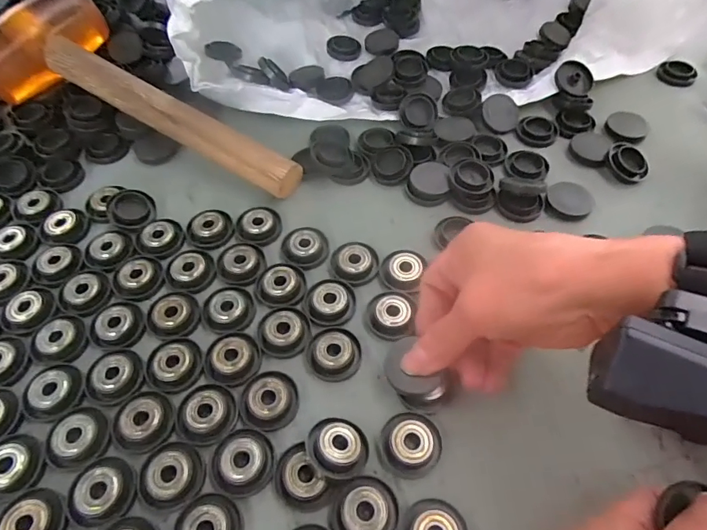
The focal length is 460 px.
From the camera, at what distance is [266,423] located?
25.2 centimetres

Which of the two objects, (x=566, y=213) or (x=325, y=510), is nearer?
(x=325, y=510)

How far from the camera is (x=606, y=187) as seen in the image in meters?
0.345

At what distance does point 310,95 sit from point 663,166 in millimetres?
293

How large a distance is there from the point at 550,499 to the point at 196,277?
0.796 feet

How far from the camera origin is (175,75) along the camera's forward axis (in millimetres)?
417

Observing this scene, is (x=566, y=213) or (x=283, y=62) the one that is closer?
(x=566, y=213)

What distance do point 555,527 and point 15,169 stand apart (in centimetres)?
43.4

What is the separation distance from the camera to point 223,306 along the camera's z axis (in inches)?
11.36

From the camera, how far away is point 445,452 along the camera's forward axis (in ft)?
0.802

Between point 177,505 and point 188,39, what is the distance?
1.051ft

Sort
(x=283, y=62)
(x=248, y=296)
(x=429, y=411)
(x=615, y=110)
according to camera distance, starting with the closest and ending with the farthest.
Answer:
1. (x=429, y=411)
2. (x=248, y=296)
3. (x=615, y=110)
4. (x=283, y=62)

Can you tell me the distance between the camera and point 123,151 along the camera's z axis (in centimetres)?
38.3

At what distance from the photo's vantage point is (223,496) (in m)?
0.234

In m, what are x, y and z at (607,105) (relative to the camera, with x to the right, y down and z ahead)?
(0.217, -0.136, 0.393)

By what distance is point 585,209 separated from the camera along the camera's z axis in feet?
1.083

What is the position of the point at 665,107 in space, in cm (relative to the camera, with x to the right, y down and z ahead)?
(27.1, -13.7, 40.1)

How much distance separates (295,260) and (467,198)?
13.4 cm

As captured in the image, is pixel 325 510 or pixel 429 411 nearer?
pixel 325 510

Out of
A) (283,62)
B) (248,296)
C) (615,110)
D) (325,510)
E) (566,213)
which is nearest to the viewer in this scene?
(325,510)

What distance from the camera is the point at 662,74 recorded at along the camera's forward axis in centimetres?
42.4

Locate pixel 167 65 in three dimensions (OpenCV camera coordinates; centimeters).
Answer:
(-17.0, -18.3, 42.3)

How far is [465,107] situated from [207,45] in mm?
239
